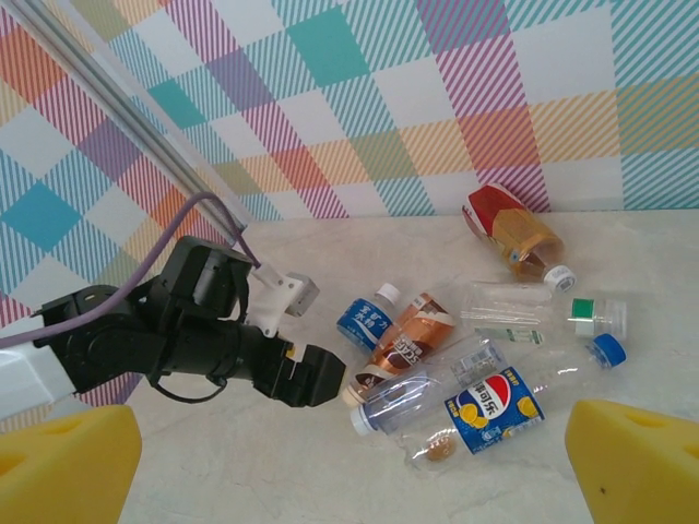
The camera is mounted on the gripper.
Q: distance camera pixel (255,305)
I need it in millimeters.
A: 452 mm
Q: How far is pixel (612,194) from where the picture was taken, in millimeters?
A: 541 mm
Q: Work out how far pixel (216,240) is from the camera's viewpoint. I need it in millimeters.
A: 998 mm
